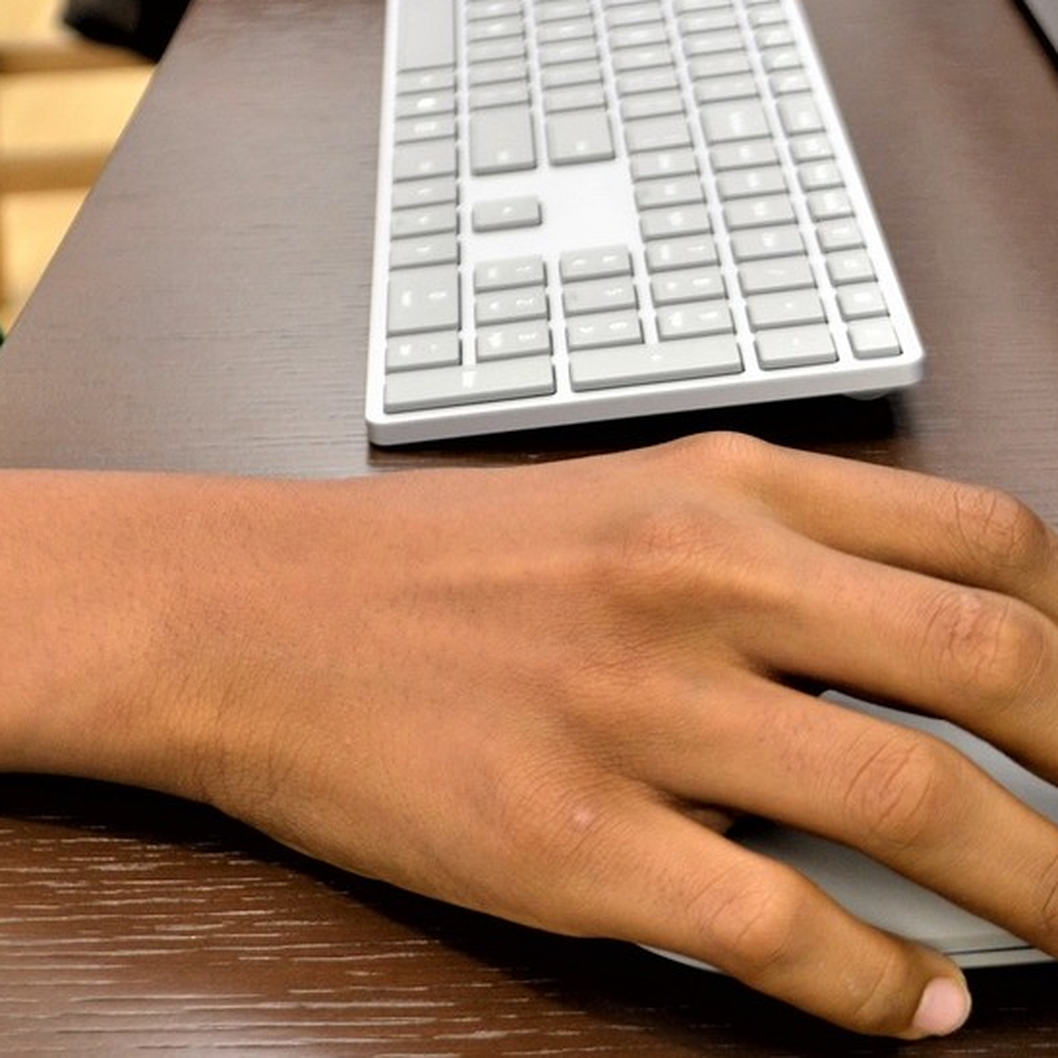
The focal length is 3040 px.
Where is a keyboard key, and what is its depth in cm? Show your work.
Position in the image: (469, 385)
Opposite edges: (385, 395), (554, 376)
Apparent span = sqrt((554 - 385)^2 + (395 - 376)^2) = 170 px
True span: about 3.5 cm
Distance from the camera = focal length * true span / apparent span = 3040 * 3.5 / 170 = 62.6 cm
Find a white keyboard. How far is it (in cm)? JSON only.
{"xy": [610, 159], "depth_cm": 71.9}
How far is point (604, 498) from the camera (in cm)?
53.9
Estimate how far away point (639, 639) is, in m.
0.518
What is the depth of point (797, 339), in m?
0.635
